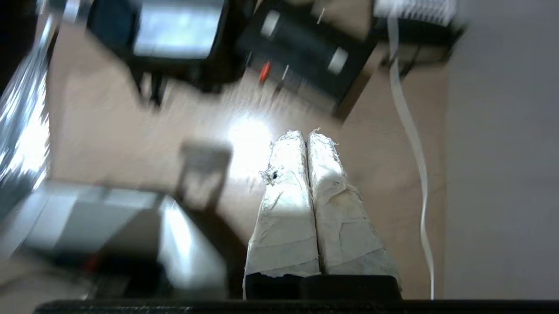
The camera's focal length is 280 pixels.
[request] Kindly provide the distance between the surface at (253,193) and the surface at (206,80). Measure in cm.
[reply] Around 32.0 cm, point to point.
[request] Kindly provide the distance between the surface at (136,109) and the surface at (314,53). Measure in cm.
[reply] Around 51.1 cm, point to point.
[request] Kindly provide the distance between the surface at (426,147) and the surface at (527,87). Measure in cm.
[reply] Around 27.2 cm, point to point.
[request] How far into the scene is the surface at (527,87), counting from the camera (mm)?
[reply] Depth: 486 mm.
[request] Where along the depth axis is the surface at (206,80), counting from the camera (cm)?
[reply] Looks like 71.9 cm.
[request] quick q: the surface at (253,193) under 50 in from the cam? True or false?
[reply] true
